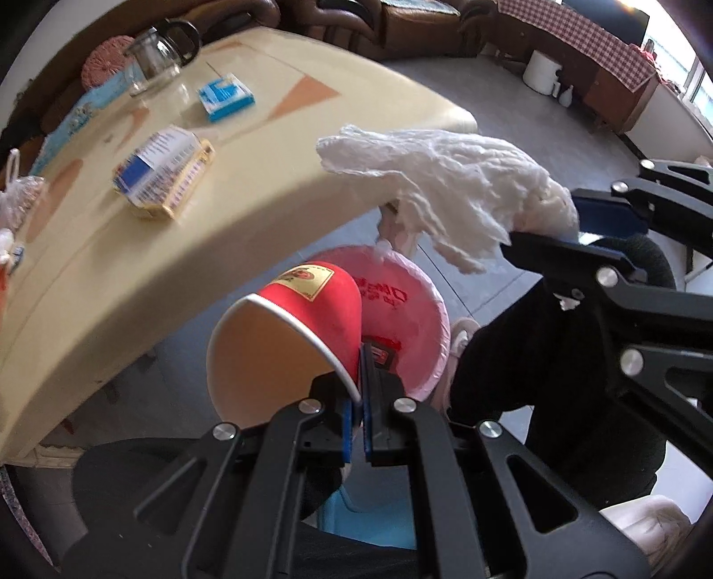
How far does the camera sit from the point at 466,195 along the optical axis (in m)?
0.07

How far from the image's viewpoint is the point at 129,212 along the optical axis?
210 mm

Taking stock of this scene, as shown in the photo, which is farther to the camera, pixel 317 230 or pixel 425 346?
pixel 425 346

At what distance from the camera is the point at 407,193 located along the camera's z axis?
7.9 centimetres

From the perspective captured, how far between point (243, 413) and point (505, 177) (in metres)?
0.13

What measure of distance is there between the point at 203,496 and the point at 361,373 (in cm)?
7.0

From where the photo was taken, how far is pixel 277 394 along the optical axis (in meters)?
0.12

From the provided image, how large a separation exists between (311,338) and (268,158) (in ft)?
0.71

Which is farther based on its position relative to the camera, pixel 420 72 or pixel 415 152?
pixel 420 72

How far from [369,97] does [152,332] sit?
1.172 ft

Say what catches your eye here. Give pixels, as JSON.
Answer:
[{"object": "red cup", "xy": [285, 339]}]

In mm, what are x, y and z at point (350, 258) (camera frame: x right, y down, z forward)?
(-10, -43, 421)

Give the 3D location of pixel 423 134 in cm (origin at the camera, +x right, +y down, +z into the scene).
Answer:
(2.6, -5.9, 9.3)

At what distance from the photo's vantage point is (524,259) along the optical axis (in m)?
0.09

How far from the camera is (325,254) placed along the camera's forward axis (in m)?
0.41

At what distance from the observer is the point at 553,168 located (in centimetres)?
90.5

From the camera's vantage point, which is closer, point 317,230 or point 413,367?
point 317,230

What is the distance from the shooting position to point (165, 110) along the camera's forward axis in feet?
0.99
